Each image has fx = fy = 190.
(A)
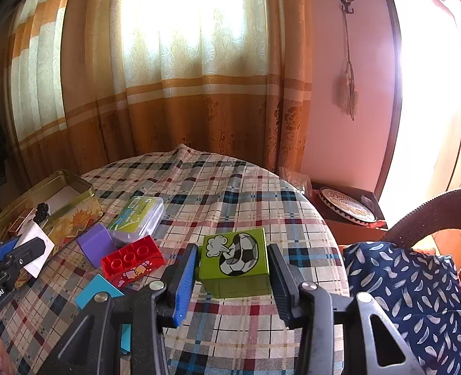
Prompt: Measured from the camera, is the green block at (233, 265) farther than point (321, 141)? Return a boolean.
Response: false

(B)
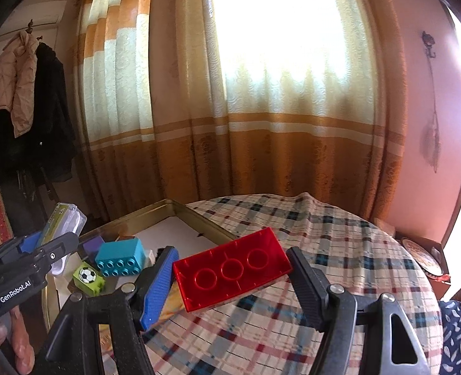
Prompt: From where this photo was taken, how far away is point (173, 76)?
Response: 648 mm

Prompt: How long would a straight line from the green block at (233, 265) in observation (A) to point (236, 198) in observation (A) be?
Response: 180 mm

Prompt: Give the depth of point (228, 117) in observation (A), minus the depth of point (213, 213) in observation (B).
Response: 226 mm

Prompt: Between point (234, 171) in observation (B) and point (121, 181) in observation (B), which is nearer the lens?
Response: point (234, 171) in observation (B)

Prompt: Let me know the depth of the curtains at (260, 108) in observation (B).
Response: 646 mm

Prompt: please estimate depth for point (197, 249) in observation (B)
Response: 297 mm

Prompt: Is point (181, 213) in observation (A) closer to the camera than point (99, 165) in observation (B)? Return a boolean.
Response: true

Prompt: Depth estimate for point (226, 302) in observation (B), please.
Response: 93 mm

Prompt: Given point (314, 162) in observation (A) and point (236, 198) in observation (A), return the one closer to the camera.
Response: point (236, 198) in observation (A)

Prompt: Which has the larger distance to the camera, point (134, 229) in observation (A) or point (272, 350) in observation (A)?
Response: point (134, 229) in observation (A)

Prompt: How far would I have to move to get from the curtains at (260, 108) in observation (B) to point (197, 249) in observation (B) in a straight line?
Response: 542 mm

